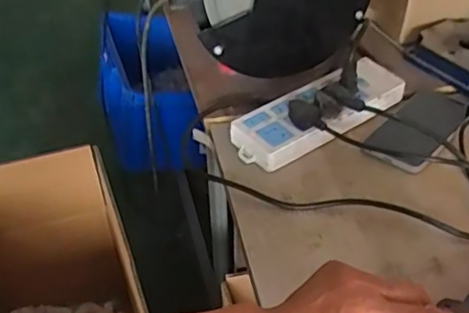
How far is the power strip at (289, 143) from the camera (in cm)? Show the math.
Edges: (239, 158), (400, 78)
Real size ≈ 22.2 cm
Apparent size = √((400 − 239)² + (158 − 78)²) = 180 px
Focal length ≈ 580 px
Distance = focal length × real size / apparent size = 580 × 22.2 / 180 = 71.5 cm
